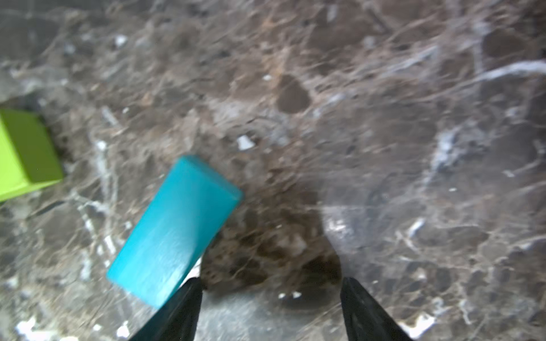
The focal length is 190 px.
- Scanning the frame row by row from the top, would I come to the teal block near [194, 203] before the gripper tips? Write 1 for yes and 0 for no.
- 1
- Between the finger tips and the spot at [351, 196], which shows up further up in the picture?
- the spot at [351, 196]
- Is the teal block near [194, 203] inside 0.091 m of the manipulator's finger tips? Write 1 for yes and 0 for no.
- 1
